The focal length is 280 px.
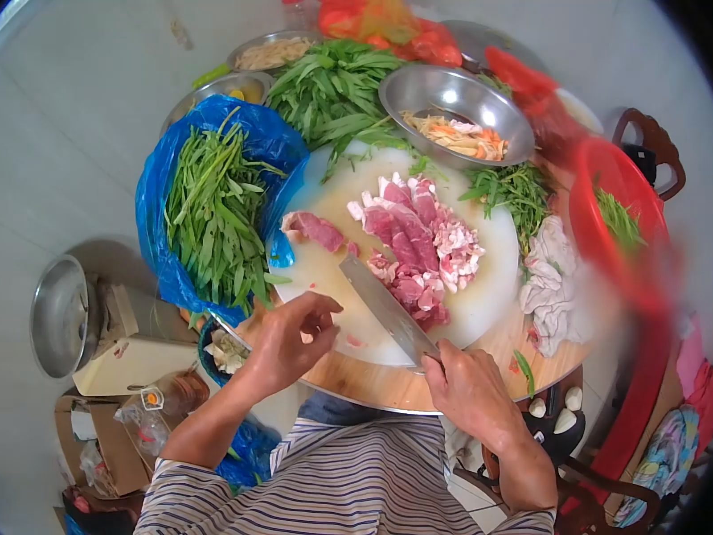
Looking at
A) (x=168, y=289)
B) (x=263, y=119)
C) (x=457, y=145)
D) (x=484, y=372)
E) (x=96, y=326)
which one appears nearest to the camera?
(x=484, y=372)

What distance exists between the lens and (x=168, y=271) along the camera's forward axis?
0.35m

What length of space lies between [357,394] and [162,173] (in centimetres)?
47.8

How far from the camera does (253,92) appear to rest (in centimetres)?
55.1

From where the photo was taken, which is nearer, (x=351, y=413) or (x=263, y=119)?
(x=263, y=119)

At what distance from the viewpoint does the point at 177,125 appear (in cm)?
35.4

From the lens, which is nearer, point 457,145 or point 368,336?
point 368,336

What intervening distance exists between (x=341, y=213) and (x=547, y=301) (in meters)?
0.38

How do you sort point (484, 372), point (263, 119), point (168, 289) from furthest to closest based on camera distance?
1. point (263, 119)
2. point (168, 289)
3. point (484, 372)

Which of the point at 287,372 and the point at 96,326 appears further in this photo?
the point at 96,326

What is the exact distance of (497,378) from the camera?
0.26 metres

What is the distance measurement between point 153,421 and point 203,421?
1046 mm

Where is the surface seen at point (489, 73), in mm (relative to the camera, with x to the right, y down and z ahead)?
(387, -542, 560)

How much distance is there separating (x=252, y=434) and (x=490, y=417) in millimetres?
992

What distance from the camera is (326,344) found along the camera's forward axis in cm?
31.2

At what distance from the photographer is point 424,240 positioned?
0.40 metres

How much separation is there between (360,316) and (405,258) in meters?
0.11

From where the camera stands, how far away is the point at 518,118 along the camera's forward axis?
0.43 m

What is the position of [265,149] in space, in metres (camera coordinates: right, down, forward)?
(-0.151, -0.202, 0.417)

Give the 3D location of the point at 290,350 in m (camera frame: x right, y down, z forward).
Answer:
(-0.070, 0.088, 0.279)

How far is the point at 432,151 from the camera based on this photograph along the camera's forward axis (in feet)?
1.40

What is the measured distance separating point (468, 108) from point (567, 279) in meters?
0.39

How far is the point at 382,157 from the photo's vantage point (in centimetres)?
47.4
